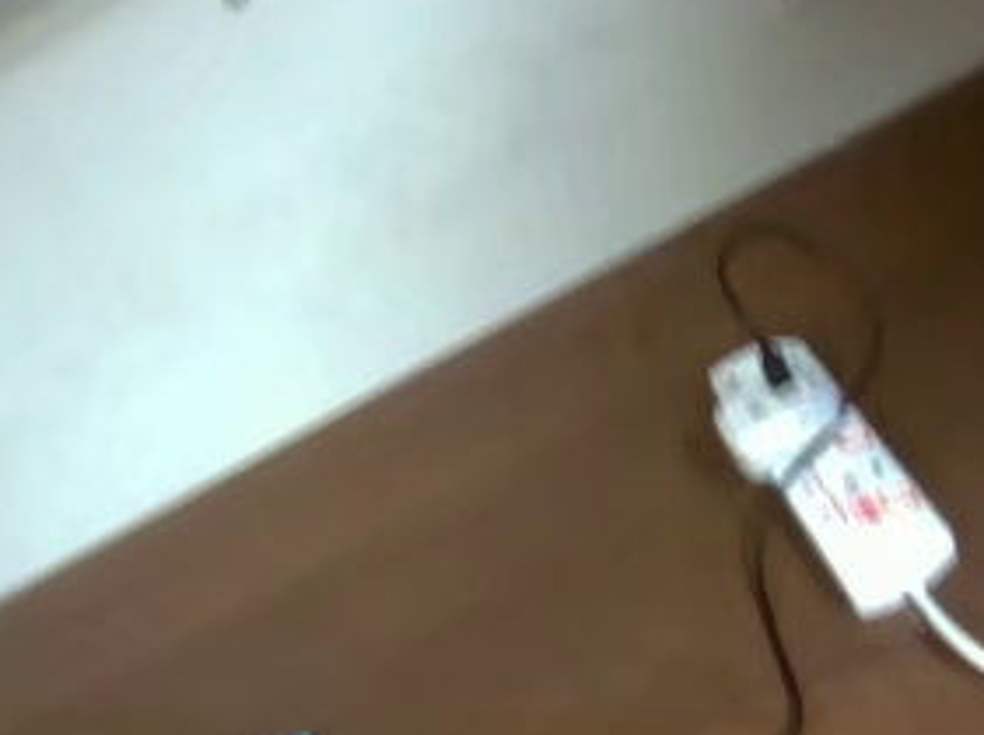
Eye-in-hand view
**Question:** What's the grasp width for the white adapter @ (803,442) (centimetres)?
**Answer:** Approx. 6.5 cm.

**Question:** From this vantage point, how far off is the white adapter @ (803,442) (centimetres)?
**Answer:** Approx. 67.6 cm.

